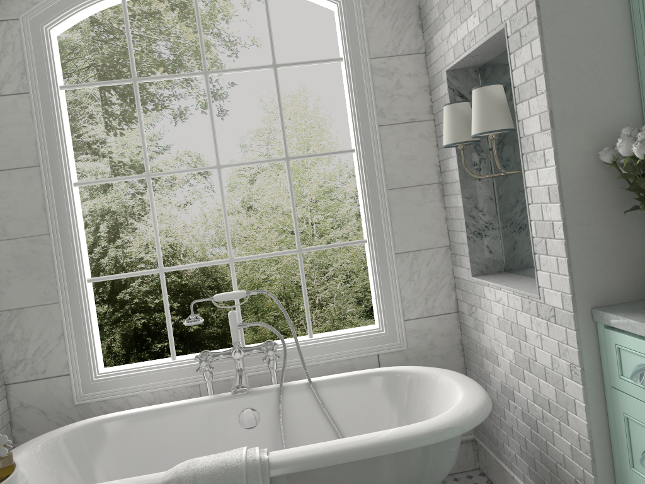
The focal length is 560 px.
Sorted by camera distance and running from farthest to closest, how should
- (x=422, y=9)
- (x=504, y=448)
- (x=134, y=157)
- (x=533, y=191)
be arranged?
1. (x=134, y=157)
2. (x=422, y=9)
3. (x=504, y=448)
4. (x=533, y=191)

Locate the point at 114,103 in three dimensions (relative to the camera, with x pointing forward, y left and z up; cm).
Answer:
(788, 294, 163)

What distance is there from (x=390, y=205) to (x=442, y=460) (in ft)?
4.62

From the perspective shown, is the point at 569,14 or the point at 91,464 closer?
the point at 569,14

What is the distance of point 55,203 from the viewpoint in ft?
9.66

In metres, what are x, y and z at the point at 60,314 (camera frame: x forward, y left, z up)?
(2.95, 1.39, -0.51)

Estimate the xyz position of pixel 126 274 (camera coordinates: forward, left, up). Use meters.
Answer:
(3.02, 1.06, -0.30)

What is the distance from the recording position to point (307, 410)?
111 inches

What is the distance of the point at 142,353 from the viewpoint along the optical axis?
795 cm

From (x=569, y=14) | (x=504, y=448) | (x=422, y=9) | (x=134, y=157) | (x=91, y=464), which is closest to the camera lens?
(x=569, y=14)

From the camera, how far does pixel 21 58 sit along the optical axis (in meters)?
2.92

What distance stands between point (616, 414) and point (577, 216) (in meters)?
0.71

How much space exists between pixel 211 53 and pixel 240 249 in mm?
2857

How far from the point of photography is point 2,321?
292 centimetres

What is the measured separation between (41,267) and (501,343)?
7.81 feet

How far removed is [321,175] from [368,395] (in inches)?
222

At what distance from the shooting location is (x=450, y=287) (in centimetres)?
322

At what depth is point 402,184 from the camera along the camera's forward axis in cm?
318

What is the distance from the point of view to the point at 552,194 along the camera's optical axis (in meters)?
2.05

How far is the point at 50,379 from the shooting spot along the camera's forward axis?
2.95 meters

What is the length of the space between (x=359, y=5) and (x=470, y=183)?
1178 millimetres

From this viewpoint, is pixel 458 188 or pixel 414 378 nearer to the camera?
pixel 414 378

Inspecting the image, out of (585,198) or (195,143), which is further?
(195,143)
